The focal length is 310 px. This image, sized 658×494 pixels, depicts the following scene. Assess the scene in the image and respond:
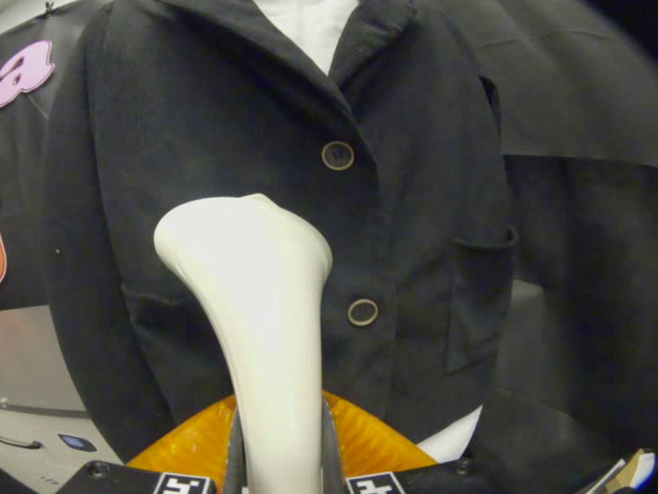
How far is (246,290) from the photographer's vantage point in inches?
4.73

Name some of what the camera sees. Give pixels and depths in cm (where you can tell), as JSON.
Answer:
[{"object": "white shirt", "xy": [308, 21]}, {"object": "grey cabinet", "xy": [1, 375]}, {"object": "patch pocket", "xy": [478, 298], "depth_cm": 24.7}, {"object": "white garment steamer", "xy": [254, 308], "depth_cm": 11.8}, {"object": "dark corduroy jacket", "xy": [240, 136], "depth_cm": 17.2}]

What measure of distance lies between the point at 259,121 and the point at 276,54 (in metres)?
0.053

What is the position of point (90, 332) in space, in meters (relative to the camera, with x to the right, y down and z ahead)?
(-0.161, 0.065, 0.155)

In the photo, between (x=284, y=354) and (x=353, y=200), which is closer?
(x=284, y=354)

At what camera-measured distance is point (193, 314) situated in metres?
0.171

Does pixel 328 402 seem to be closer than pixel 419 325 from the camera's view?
Yes

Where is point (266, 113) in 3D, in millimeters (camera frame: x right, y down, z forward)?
(-36, -97, 174)

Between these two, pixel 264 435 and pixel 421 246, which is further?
pixel 421 246

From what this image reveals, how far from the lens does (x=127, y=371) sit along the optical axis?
16.9 cm

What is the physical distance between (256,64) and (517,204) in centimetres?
77.5

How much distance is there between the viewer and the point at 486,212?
0.807ft

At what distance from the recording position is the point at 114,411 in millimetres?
163

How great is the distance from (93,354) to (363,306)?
19.8cm

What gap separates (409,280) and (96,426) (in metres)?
0.294

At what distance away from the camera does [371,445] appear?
8.3 centimetres

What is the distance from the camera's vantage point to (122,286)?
0.161 metres

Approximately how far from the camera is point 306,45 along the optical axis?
0.616 ft
